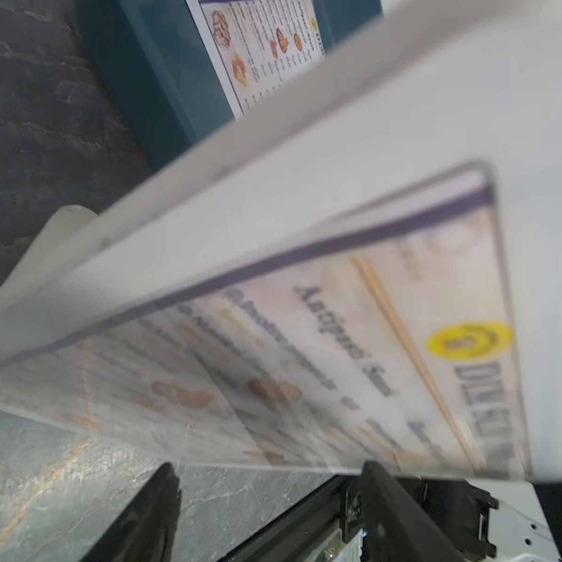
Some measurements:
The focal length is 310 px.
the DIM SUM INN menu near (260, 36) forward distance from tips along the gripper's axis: 0.307 m.
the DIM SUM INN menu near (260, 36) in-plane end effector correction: 0.007 m left and 0.151 m up.
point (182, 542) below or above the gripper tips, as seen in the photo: Below.
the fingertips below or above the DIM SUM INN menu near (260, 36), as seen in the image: Below.
